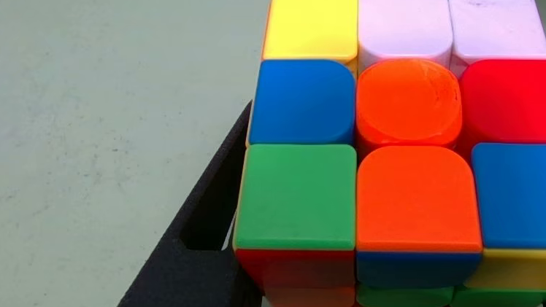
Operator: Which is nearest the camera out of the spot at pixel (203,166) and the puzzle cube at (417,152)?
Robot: the puzzle cube at (417,152)
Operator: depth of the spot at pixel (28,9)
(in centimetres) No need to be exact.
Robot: 21 centimetres
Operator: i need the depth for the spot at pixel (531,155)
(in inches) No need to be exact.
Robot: 3 inches
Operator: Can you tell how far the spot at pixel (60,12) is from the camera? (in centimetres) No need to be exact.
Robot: 20 centimetres
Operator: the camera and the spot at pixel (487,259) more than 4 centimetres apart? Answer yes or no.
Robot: yes
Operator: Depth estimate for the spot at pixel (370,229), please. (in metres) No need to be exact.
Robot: 0.07 metres
